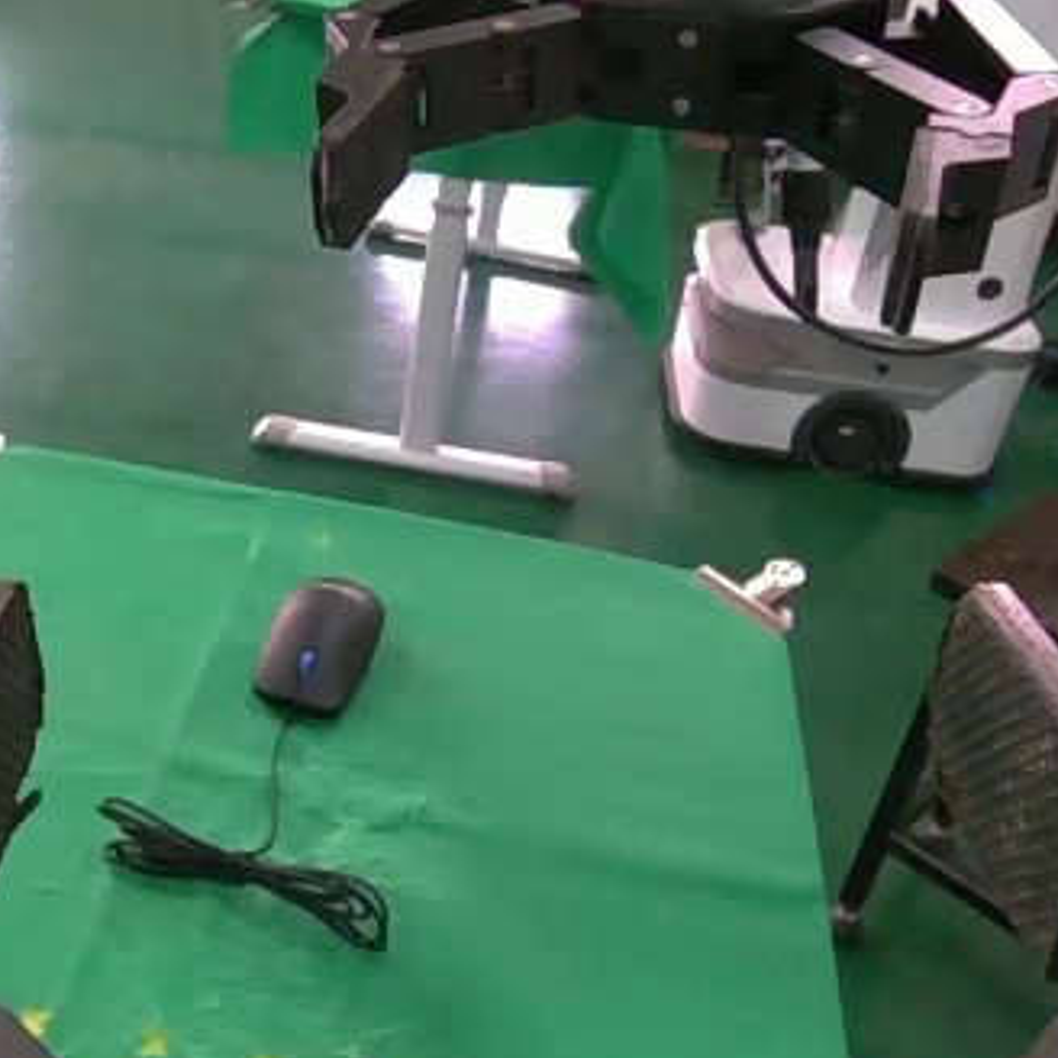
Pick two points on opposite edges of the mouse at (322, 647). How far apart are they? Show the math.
Actual size ≈ 6.1 cm
Edges: (271, 627), (370, 667)
Size in pixels = √((370 − 271)² + (667 − 627)²) = 107 px
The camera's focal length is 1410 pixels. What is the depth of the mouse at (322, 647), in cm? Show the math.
Depth = focal length × actual size ÷ size in pixels = 1410 × 6.1 ÷ 107 = 80.4 cm
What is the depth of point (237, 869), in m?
0.673
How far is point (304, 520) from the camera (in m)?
0.943
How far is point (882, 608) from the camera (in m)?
2.159
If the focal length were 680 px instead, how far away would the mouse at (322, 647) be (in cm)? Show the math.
Depth = focal length × actual size ÷ size in pixels = 680 × 6.1 ÷ 107 = 38.8 cm
